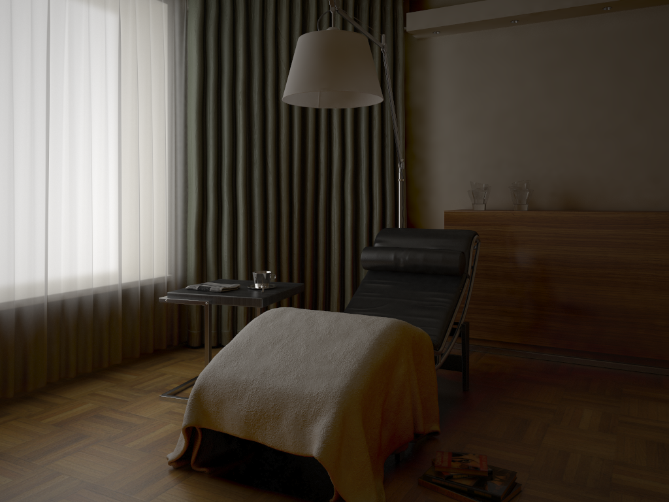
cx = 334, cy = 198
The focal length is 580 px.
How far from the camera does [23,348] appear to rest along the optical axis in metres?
2.80

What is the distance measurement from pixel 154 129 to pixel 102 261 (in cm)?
88

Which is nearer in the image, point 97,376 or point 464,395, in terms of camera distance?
point 464,395

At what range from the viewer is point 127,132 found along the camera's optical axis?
3.38 m

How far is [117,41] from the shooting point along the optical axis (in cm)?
329

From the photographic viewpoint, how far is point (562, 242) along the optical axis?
343cm

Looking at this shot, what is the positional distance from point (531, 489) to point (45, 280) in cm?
238

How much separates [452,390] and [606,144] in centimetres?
192

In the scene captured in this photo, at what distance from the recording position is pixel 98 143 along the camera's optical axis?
10.5 ft

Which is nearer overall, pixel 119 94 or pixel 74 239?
pixel 74 239

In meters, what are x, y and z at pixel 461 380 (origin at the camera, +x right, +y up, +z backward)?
(0.68, -0.97, -3.09)

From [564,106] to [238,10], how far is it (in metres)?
2.24

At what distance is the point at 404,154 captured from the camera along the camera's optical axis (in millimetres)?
4134

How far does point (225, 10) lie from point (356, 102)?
1509 millimetres

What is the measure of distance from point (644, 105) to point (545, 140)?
62cm

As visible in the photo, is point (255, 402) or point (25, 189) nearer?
point (255, 402)

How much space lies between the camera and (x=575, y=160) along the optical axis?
150 inches

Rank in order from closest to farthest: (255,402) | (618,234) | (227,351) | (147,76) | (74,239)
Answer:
(255,402) → (227,351) → (74,239) → (618,234) → (147,76)

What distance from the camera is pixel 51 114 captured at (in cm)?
294

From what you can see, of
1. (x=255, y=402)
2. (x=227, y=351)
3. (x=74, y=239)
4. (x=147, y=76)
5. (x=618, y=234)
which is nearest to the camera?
(x=255, y=402)

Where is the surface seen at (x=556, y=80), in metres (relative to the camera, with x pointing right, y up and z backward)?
(1.48, 0.79, -3.86)

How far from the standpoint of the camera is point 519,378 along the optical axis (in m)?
3.13

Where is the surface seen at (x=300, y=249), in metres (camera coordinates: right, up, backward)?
(-0.24, -0.35, -3.97)
